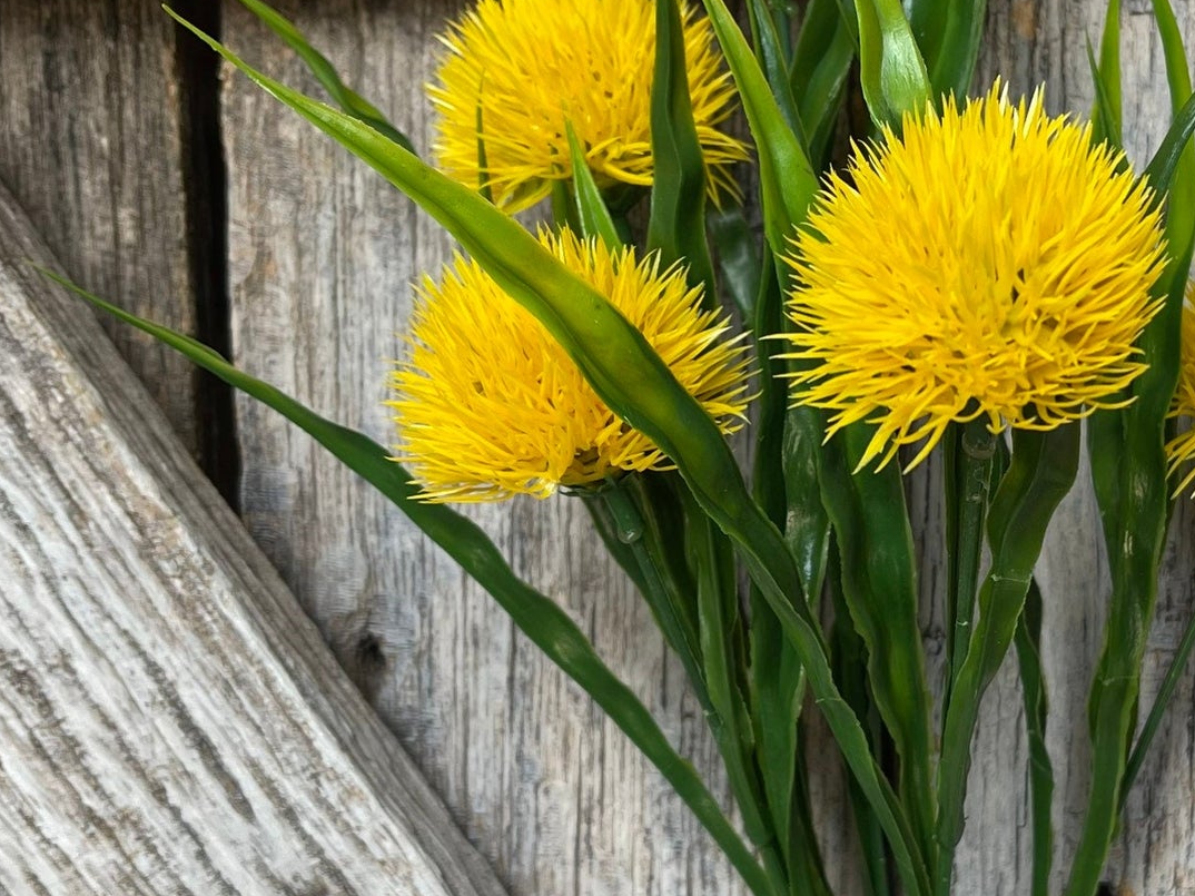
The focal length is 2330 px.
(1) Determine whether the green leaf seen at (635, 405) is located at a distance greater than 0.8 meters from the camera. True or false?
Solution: false
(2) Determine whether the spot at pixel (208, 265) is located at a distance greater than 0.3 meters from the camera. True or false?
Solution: true
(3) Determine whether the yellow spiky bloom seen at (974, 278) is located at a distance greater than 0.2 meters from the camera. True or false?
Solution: true
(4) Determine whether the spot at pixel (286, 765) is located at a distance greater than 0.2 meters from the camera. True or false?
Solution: true
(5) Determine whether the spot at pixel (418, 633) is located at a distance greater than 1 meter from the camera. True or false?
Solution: false
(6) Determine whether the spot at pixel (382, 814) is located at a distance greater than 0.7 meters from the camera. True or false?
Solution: false
